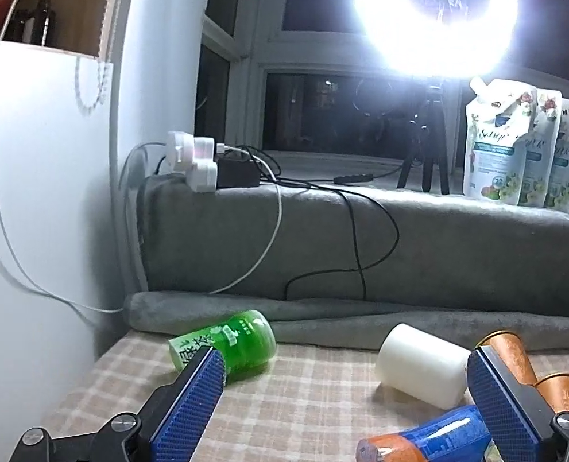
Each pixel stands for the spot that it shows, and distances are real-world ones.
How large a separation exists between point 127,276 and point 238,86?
0.814 metres

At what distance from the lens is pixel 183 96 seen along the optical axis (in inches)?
27.32

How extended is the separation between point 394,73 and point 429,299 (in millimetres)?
898

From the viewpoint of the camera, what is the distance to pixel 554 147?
0.475 m

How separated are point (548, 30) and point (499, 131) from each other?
974 millimetres

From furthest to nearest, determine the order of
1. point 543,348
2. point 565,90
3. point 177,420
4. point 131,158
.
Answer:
point 565,90 → point 131,158 → point 543,348 → point 177,420

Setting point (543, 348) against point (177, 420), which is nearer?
point (177, 420)

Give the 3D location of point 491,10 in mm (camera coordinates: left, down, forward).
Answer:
(-323, -384, 433)

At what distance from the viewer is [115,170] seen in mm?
502

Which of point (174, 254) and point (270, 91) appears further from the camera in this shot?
point (270, 91)

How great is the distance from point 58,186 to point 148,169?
21.9 centimetres

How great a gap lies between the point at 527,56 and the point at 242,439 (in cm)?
142.9

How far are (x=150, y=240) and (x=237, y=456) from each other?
337mm

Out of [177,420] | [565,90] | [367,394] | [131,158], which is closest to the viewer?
[177,420]

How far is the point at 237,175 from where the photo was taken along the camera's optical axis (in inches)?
18.99

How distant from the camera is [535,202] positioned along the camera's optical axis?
1.686 feet

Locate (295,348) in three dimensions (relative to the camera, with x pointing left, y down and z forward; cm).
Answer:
(-1.2, 15.4, 45.0)

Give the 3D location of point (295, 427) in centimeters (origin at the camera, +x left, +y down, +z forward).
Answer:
(-0.4, 19.3, 31.1)

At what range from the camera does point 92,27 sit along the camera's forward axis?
425mm

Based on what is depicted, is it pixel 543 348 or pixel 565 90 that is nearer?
pixel 543 348

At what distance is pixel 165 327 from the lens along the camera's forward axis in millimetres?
457

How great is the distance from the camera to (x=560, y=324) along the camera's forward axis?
15.06 inches

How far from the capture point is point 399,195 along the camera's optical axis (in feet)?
1.484
